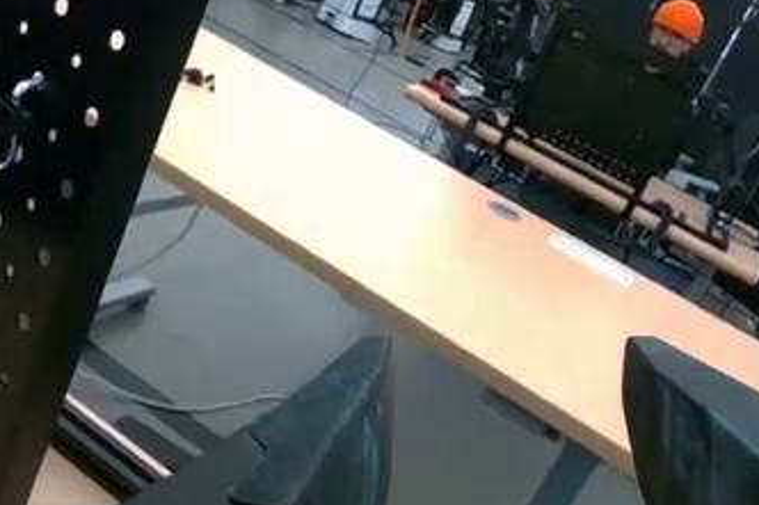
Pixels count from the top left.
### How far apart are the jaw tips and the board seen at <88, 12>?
Approx. 17.9 cm.

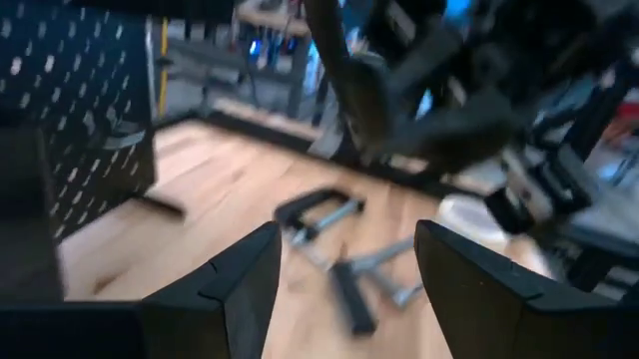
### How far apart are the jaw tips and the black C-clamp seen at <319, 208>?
Approx. 40.6 cm.

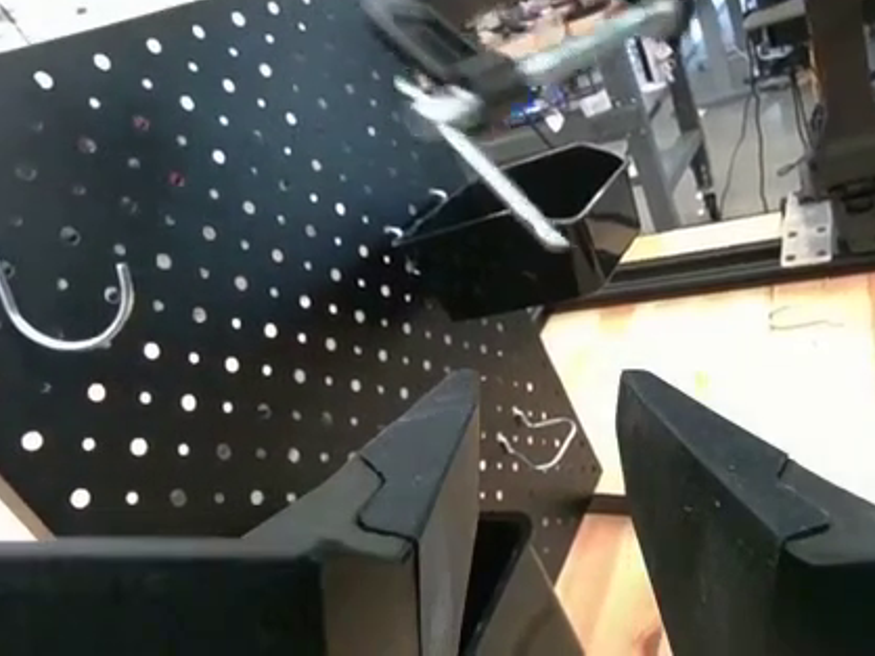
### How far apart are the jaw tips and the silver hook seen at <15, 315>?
Approx. 20.3 cm.

